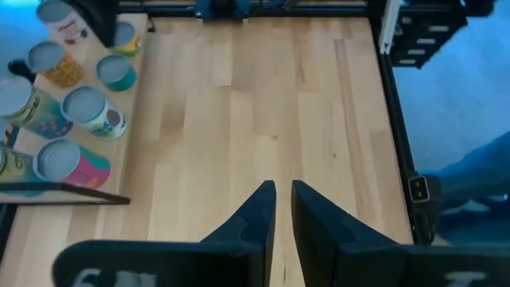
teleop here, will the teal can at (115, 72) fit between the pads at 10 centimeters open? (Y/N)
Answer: Y
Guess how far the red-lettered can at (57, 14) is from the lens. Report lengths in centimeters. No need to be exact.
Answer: 48 centimeters
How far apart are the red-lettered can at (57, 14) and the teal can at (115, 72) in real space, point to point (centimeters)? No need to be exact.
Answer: 16 centimeters
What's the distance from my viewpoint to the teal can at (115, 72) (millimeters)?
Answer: 470 millimeters
